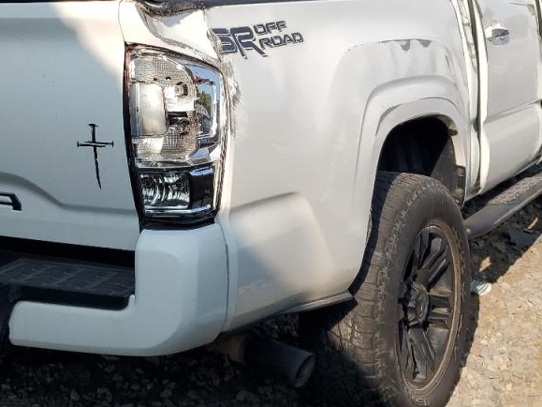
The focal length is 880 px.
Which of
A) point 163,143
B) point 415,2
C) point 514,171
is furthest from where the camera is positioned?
point 514,171

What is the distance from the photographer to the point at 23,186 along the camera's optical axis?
7.81ft

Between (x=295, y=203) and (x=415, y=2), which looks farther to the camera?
(x=415, y=2)

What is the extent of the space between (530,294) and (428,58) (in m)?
1.93

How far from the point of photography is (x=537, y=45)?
4596 mm

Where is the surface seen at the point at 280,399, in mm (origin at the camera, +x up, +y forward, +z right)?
(-743, 3413, 33)

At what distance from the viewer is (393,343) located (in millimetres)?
2902

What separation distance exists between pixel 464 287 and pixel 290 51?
4.54ft

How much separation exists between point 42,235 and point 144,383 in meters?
1.22

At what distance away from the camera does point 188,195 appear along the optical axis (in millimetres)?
2187

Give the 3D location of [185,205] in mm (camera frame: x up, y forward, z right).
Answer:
(-5, 2194, -214)

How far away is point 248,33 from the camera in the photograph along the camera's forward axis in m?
2.31

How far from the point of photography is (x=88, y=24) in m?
2.16

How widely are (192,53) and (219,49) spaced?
84mm

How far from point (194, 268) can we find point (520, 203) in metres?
2.35

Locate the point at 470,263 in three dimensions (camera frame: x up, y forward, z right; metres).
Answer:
(-0.23, 3.44, 0.77)

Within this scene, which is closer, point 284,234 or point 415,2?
point 284,234

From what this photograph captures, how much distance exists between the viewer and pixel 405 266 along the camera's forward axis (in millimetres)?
3035

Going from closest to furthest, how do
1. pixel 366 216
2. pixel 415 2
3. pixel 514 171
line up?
1. pixel 366 216
2. pixel 415 2
3. pixel 514 171

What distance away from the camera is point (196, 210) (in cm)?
220

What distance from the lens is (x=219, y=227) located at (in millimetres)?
2231

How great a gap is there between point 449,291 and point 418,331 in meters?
0.22

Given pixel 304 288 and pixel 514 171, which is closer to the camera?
pixel 304 288
